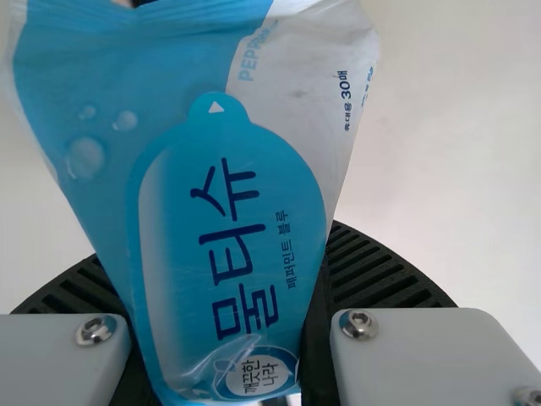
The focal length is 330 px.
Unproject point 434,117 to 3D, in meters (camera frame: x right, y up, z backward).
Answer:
(0.087, 0.045, -0.175)

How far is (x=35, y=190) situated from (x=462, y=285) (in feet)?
0.802

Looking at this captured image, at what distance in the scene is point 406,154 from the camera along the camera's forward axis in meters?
0.180

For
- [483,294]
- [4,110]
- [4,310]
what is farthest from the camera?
[483,294]

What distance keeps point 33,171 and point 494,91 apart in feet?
0.783

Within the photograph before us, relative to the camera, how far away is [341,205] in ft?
0.612

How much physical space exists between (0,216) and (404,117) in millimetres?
213

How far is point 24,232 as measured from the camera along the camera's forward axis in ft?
0.552

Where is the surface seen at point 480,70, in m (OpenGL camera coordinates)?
(0.108, 0.068, -0.169)

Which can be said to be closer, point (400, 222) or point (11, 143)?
point (11, 143)

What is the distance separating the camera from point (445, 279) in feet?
0.658

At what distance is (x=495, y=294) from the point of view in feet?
0.681

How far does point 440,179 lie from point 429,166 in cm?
1.1

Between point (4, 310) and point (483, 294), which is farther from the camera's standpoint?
point (483, 294)

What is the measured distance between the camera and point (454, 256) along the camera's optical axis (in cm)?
19.7

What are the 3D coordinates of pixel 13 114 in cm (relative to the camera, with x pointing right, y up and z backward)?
(-12.1, 4.1, -15.4)

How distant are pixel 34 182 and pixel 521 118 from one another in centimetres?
25.6

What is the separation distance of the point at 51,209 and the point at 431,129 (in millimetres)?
202

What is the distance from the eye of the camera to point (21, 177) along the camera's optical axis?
161 millimetres

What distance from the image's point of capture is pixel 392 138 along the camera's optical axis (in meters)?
0.177

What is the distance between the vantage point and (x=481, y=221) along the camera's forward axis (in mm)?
194

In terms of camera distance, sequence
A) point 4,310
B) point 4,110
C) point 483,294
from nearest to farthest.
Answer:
point 4,110, point 4,310, point 483,294

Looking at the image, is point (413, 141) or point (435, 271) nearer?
point (413, 141)
